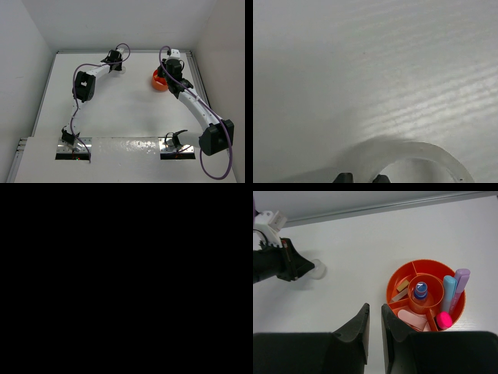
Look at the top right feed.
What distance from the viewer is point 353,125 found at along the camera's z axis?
16.4 cm

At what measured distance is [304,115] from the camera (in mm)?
162

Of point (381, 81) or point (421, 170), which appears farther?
point (381, 81)

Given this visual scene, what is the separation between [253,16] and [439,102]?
3.64 inches

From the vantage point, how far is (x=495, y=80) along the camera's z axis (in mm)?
172

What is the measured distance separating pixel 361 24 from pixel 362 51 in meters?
0.012

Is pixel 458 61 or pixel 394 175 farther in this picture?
pixel 458 61

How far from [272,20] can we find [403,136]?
3.10 inches

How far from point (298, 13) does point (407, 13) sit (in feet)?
0.163

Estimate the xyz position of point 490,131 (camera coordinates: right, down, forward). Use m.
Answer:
(0.056, 0.020, 0.170)

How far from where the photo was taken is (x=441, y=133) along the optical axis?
167mm

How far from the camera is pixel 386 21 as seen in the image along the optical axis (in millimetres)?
169

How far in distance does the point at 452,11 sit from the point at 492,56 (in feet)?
0.095

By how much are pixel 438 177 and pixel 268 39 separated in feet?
0.315

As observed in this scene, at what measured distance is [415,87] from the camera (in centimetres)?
16.8

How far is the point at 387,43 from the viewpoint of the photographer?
16.8 cm

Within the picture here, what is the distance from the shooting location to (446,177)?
0.479ft

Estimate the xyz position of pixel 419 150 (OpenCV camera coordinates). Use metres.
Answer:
(0.020, 0.027, 0.161)

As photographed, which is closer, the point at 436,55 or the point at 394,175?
the point at 394,175

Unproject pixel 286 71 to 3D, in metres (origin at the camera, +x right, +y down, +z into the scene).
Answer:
(-0.040, -0.009, 0.162)

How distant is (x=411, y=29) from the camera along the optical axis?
0.556ft
